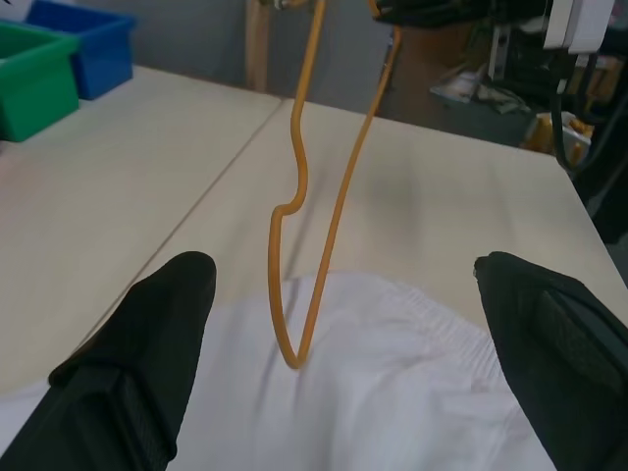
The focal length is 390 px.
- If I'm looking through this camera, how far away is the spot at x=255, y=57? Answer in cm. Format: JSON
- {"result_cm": 58.0}
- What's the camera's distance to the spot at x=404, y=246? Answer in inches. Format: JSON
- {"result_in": 13.1}
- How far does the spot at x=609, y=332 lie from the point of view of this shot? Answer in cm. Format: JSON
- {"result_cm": 6.1}
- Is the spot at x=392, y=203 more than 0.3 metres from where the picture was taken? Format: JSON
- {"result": true}
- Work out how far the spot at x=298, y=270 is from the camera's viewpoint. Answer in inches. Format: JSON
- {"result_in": 11.7}
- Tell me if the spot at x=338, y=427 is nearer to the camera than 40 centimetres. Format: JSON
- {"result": true}
